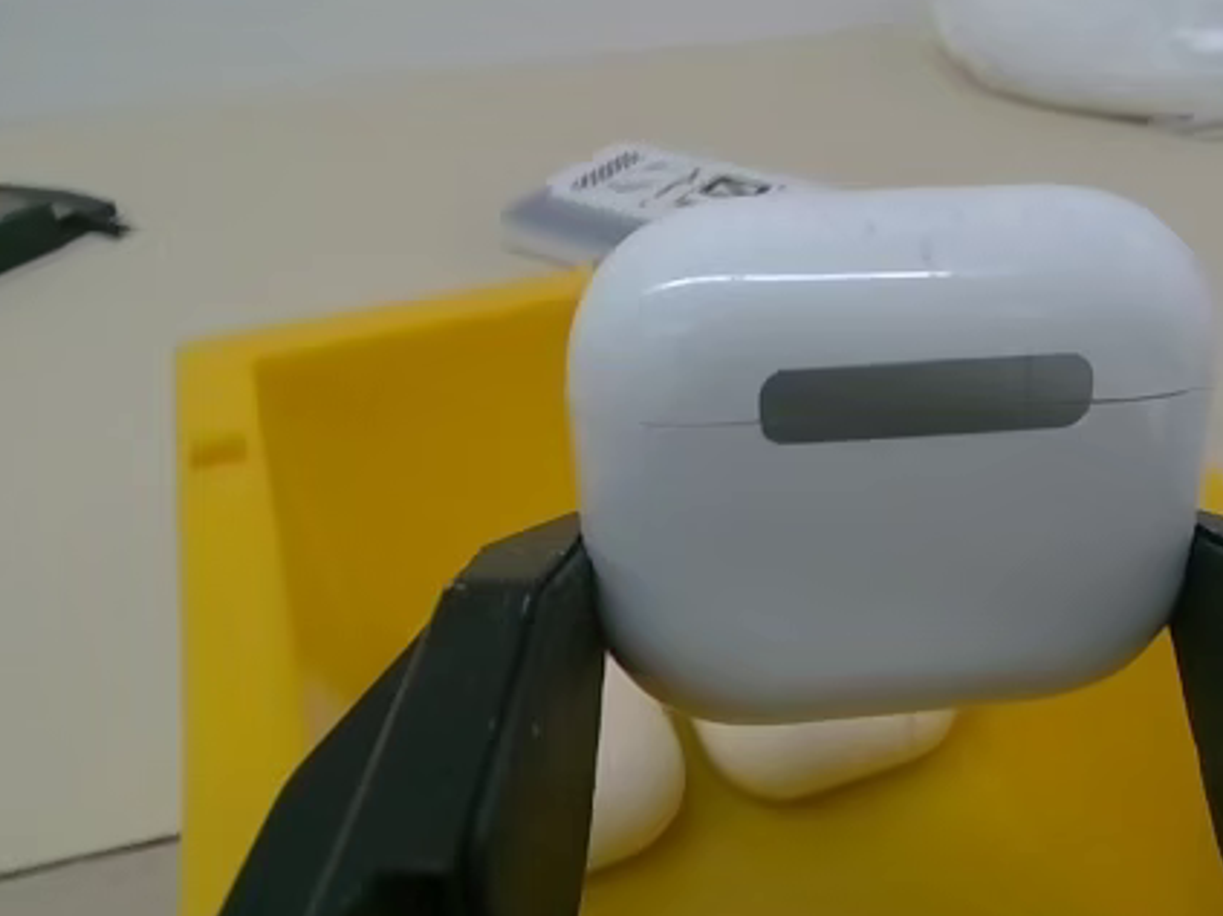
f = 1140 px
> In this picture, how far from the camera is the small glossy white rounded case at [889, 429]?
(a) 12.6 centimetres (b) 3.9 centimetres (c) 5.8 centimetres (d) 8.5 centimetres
d
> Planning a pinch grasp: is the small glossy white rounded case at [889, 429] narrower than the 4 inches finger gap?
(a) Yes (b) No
a
